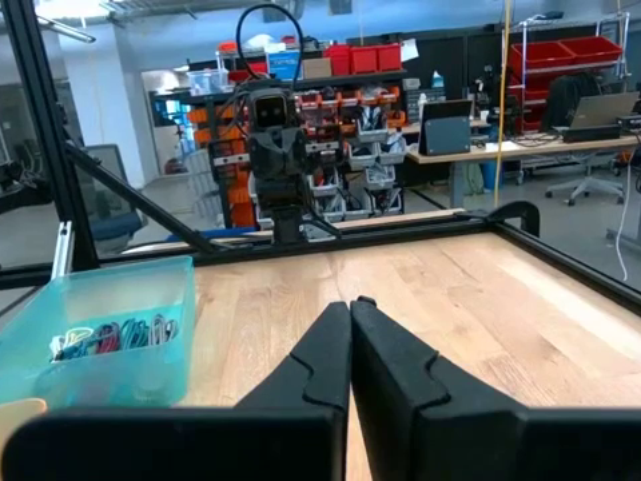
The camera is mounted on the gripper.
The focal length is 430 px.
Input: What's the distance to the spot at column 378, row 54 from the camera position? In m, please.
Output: 2.21m
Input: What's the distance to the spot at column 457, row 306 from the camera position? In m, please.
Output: 0.52m
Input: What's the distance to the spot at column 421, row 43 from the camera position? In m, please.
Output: 4.70m
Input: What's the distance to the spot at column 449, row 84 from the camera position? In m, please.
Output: 4.78m
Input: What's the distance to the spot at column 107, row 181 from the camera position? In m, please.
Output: 0.70m
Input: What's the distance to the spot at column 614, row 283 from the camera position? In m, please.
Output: 0.51m
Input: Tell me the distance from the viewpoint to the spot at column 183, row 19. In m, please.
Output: 4.75m
